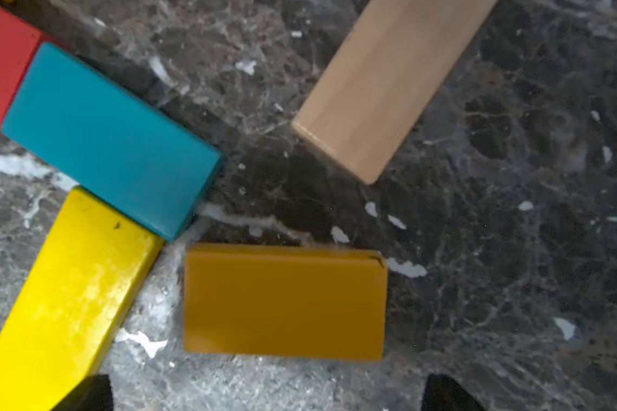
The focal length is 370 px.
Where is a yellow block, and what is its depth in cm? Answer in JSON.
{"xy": [97, 254], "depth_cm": 11.0}
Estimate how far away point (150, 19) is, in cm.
11.9
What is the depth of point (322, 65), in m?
0.119
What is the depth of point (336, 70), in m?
0.104
